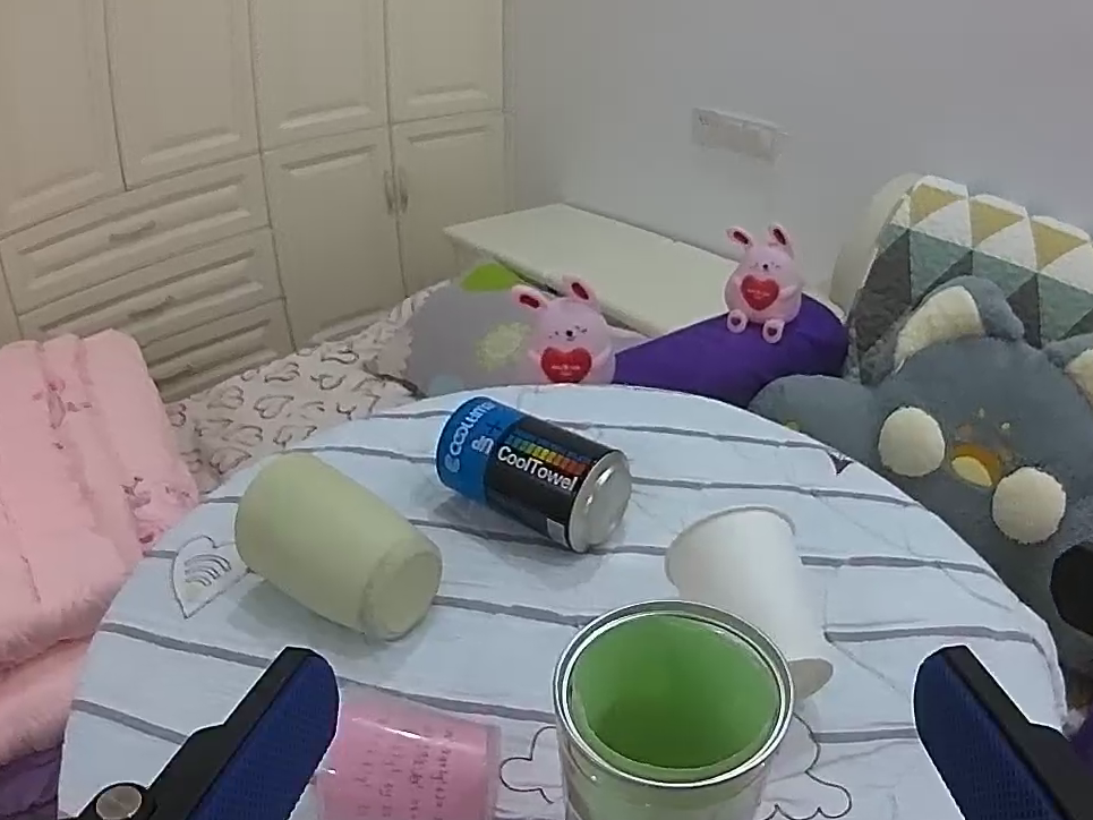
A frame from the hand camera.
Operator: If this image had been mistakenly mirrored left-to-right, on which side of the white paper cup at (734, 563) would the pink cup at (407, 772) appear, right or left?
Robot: right
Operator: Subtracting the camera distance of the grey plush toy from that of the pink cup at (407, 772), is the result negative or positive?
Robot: negative
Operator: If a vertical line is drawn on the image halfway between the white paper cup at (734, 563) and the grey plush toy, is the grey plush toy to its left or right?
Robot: right
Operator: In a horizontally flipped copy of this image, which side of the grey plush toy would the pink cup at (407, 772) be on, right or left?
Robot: right
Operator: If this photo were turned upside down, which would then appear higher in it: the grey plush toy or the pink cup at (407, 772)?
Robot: the pink cup
